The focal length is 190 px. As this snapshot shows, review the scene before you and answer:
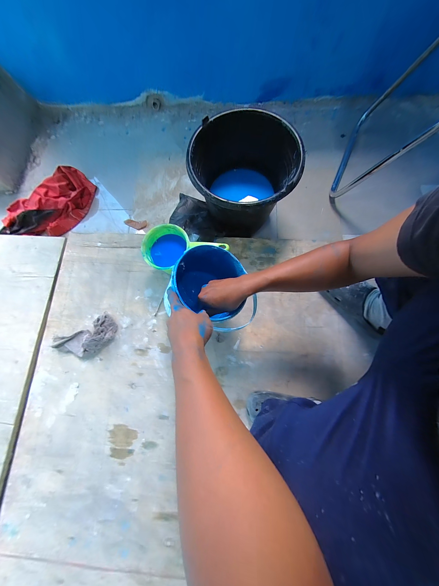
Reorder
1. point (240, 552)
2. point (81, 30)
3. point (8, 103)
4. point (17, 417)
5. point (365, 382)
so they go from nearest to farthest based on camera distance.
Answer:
point (240, 552) < point (365, 382) < point (17, 417) < point (81, 30) < point (8, 103)

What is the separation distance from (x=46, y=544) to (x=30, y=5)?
1627 mm

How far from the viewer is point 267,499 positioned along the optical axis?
0.13 m

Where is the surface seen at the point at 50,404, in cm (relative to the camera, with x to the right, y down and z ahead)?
(-49.9, 33.0, 56.4)

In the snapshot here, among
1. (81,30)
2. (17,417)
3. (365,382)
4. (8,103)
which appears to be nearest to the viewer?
(365,382)

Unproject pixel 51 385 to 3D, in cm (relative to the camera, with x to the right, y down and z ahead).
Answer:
(-50.6, 27.7, 57.5)

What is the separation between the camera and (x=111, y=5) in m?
0.60

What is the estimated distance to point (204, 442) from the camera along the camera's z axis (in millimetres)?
165

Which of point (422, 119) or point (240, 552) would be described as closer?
point (240, 552)

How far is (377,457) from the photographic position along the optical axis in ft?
0.68

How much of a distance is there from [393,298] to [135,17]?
3.937 feet

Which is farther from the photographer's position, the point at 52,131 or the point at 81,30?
the point at 52,131

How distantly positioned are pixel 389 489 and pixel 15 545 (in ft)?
2.86

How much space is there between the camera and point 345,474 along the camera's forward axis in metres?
0.18

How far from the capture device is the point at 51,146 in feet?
2.87

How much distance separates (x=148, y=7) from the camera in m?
0.60

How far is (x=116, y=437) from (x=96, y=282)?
0.47 meters

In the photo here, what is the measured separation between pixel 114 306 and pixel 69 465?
17.64 inches

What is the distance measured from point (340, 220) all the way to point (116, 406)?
39.31 inches

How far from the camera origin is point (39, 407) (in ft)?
1.84

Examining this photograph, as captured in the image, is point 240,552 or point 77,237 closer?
point 240,552

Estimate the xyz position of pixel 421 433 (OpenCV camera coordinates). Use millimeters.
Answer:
(260, 181, 247)

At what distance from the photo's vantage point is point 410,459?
217 millimetres
